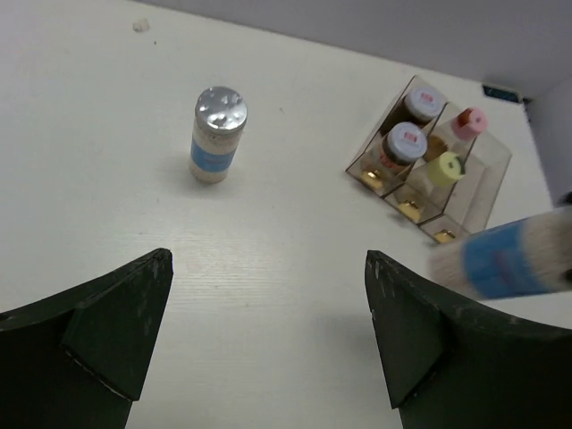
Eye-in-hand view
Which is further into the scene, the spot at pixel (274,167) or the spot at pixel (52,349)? spot at pixel (274,167)
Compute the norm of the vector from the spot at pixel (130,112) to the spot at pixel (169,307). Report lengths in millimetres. 292
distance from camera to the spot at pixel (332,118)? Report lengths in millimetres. 626
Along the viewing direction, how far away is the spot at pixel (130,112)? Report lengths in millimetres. 520
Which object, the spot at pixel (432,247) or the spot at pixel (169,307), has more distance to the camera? spot at pixel (432,247)
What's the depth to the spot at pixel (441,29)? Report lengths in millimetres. 652
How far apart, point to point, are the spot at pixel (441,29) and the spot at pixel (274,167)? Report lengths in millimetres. 424
